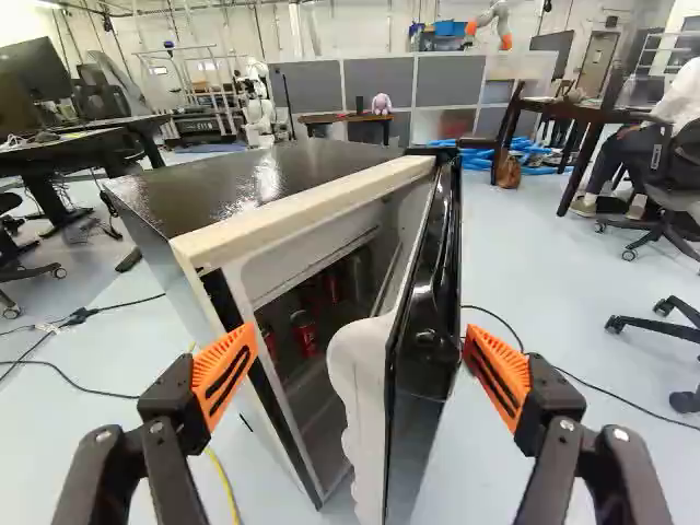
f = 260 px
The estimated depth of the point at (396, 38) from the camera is 6.04 m.
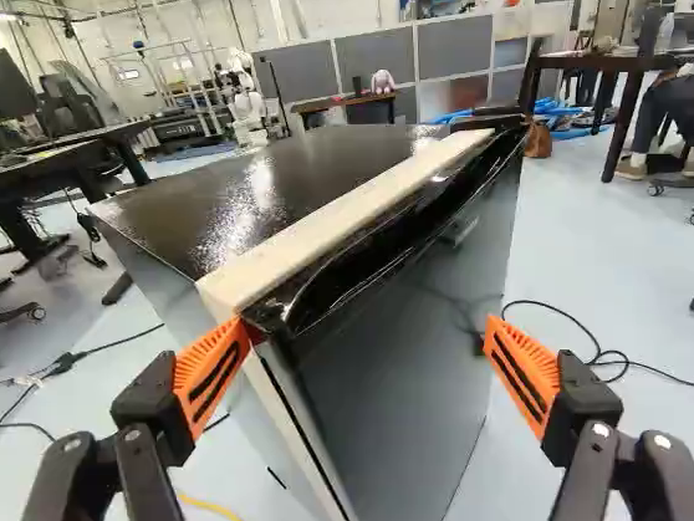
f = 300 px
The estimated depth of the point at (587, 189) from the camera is 1.89 m.
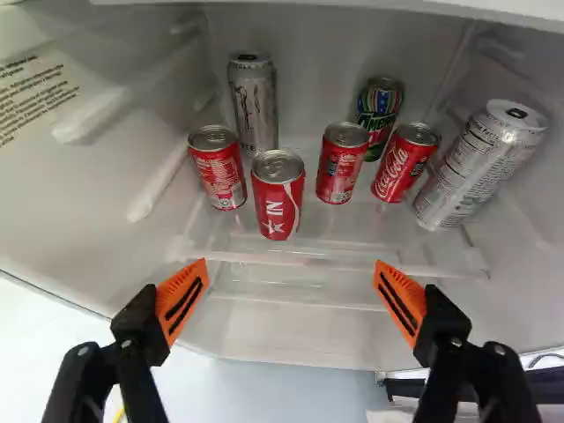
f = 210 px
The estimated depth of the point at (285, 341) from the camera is 0.53 m.
